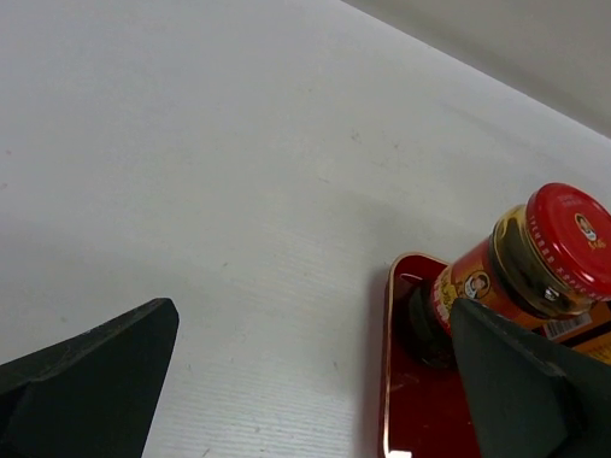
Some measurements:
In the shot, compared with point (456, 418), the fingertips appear higher.
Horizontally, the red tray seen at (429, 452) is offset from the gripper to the right.
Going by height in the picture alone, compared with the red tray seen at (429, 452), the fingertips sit higher.
